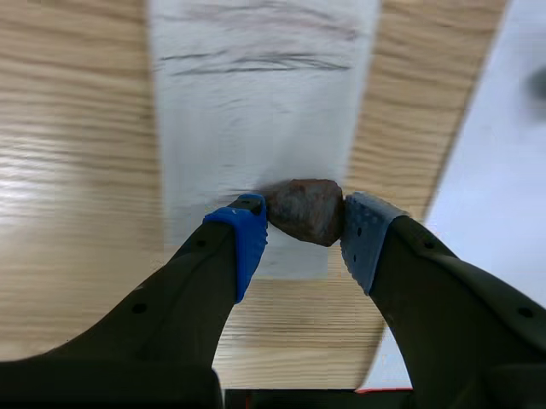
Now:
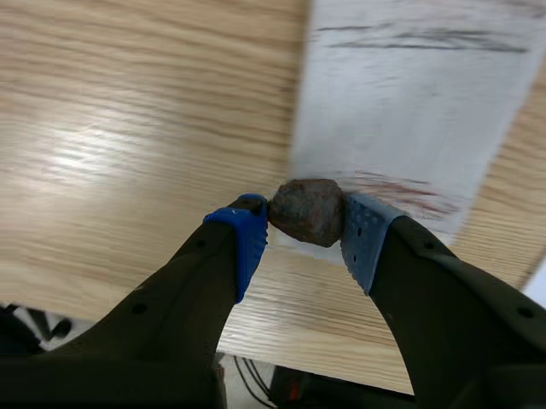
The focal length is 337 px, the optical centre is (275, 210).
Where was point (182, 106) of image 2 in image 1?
[42, 142]
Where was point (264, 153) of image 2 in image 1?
[139, 181]
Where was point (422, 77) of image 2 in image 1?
[268, 97]
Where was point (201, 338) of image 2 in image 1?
on the gripper
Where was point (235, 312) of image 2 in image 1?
hidden
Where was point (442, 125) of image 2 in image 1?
[297, 138]
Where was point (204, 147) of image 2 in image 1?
[75, 182]
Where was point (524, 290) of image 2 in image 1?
hidden
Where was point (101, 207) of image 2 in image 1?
out of view
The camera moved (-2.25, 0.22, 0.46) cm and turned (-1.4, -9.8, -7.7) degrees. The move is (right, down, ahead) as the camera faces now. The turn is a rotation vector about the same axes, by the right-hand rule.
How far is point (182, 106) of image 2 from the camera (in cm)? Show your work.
Match in image 1: (42, 142)
Lens distortion: small
Corrected for the turn = (42, 142) rotated by (1.4, 9.8, 7.7) degrees = (128, 116)
Disparity in x = 128 - 182 = -54 px
Pixels from centre = 128 - 275 = -147 px
Depth = (focal length * move right - pixels from centre * move ahead) / disparity = (337 * (-2.25) - (-147) * 0.46) / (-54) = (-758.25 - (-67.62)) / (-54) = -690.63 / (-54) = 12.8 cm
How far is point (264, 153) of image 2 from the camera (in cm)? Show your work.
Match in image 1: (139, 181)
Lens distortion: small
Corrected for the turn = (139, 181) rotated by (1.4, 9.8, 7.7) degrees = (207, 161)
Disparity in x = 207 - 264 = -57 px
Pixels from centre = 207 - 275 = -68 px
Depth = (focal length * move right - pixels from centre * move ahead) / disparity = (337 * (-2.25) - (-68) * 0.46) / (-57) = (-758.25 - (-31.28)) / (-57) = -726.97 / (-57) = 12.8 cm
